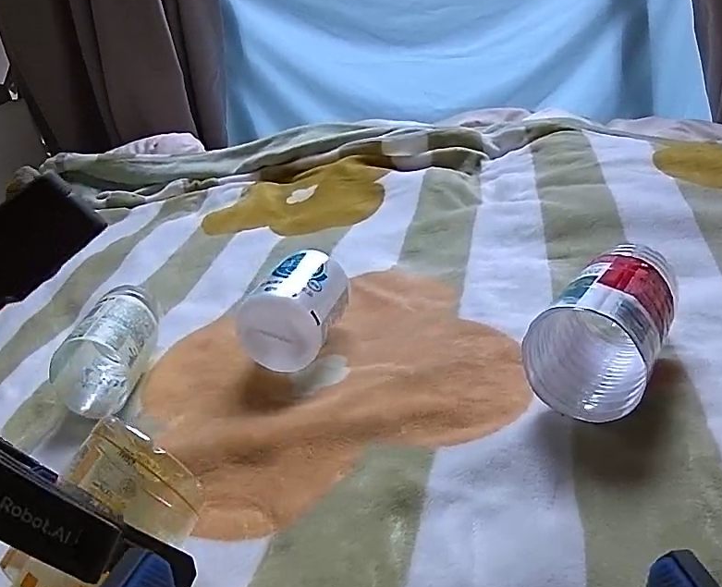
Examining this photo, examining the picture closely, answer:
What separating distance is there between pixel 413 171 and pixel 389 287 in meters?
0.314

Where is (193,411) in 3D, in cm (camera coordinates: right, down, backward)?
(-11.0, 7.4, -35.5)

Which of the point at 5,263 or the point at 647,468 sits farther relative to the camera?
the point at 647,468

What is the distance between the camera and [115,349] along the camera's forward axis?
352 mm

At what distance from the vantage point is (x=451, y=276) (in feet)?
1.504

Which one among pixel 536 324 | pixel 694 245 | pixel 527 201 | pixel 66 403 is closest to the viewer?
pixel 536 324

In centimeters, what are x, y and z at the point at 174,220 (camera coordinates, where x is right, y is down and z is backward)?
(-25.0, -10.4, -73.6)

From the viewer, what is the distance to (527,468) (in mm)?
242

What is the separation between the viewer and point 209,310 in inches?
19.77

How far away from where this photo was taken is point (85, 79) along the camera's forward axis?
1.180 metres

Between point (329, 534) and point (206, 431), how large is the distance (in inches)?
5.11

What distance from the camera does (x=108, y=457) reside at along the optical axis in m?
0.198

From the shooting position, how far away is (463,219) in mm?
565

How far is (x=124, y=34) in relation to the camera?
105.8 cm

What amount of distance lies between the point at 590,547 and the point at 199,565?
0.172 metres

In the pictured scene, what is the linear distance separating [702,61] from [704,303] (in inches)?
35.61

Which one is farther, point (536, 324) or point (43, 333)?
point (43, 333)

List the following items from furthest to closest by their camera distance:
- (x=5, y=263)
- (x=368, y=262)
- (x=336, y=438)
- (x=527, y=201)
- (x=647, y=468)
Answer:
(x=527, y=201) → (x=368, y=262) → (x=336, y=438) → (x=647, y=468) → (x=5, y=263)

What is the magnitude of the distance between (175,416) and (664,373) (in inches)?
11.94

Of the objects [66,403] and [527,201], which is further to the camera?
[527,201]

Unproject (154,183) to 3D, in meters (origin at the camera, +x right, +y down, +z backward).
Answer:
(-0.345, -0.194, -0.905)

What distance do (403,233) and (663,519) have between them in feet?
1.360

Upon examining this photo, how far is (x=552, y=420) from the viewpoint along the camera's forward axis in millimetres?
268
